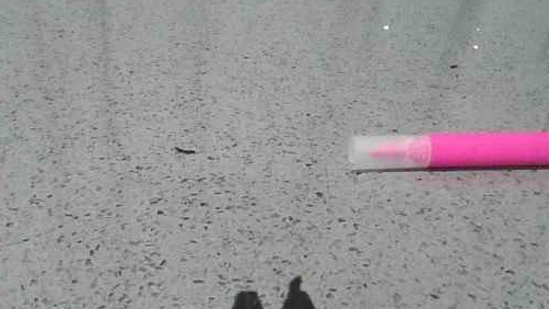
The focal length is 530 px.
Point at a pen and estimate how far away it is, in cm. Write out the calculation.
Position in the image: (488, 149)
Endpoints: (485, 133), (485, 167)
Size in pixels = 167 - 133 = 34 px
Physical size ≈ 1.5 cm
Depth = focal length × physical size / size in pixels = 530 × 1.5 / 34 = 23.4 cm
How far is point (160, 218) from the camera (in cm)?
20.4
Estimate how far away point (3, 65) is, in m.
0.306
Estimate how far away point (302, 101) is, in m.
0.292
